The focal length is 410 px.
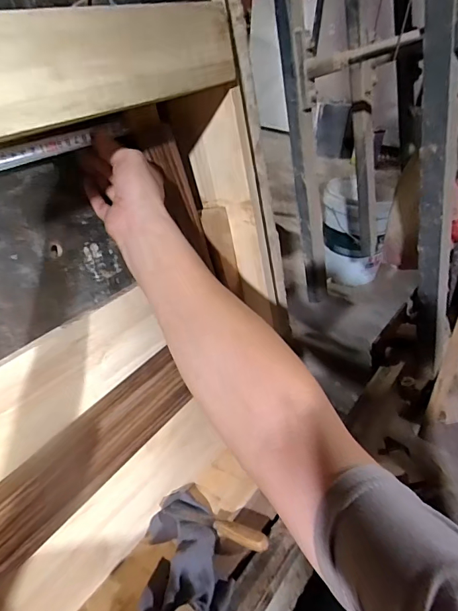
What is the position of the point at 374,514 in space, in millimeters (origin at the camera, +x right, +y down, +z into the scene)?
(87, 126, 237)

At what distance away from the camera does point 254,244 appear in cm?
59.3

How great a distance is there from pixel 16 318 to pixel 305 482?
1.115 ft

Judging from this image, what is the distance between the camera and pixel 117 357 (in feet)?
1.709

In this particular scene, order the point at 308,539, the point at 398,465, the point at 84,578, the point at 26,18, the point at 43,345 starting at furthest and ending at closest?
the point at 398,465 > the point at 84,578 > the point at 43,345 > the point at 26,18 > the point at 308,539

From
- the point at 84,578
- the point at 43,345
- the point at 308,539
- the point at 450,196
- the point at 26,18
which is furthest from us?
the point at 450,196

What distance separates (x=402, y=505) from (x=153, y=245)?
29.7 centimetres

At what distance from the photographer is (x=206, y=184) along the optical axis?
0.602 metres

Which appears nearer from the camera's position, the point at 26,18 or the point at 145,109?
the point at 26,18

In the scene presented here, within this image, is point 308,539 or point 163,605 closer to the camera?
point 308,539

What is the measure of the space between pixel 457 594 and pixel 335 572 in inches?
2.62

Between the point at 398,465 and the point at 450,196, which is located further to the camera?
the point at 398,465

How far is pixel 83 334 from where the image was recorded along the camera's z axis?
475 mm

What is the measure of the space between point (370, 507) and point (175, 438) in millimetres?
421

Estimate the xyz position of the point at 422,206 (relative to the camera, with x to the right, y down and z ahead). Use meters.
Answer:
(0.353, -0.174, 0.812)

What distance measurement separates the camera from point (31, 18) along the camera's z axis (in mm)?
311

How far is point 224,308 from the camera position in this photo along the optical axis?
0.354 metres

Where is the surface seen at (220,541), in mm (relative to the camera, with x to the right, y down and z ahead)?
(-13, 353, 572)

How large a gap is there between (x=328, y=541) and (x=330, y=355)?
1.367m

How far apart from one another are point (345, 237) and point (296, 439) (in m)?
1.713

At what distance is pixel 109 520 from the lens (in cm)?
52.8

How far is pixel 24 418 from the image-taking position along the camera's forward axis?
425mm

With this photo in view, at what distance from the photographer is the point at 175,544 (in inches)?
22.09
